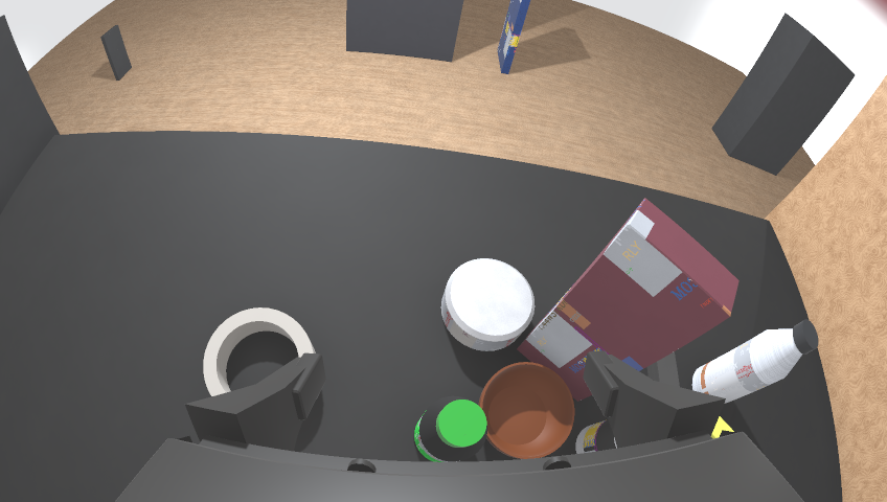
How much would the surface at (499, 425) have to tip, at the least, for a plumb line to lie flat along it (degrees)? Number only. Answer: 90
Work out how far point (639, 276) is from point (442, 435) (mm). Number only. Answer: 149
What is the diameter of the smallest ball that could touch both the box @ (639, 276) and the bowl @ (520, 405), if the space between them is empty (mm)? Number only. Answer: 9
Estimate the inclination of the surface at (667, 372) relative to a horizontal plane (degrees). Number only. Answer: 0
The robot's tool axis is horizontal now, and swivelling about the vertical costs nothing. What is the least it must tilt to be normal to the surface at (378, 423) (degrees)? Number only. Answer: 90
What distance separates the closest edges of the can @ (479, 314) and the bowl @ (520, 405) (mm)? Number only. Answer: 23
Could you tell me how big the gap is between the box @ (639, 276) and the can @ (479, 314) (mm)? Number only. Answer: 6
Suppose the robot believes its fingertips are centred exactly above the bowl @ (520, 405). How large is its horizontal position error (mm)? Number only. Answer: 97
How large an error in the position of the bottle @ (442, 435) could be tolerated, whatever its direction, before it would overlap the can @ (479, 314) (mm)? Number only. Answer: 63
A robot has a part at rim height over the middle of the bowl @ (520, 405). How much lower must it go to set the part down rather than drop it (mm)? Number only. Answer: 28
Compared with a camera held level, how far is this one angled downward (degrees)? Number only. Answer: 56
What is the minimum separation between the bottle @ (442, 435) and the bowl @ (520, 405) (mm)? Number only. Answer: 6
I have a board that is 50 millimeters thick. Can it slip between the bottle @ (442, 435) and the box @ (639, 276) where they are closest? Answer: Yes
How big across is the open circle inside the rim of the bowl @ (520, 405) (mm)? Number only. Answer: 80
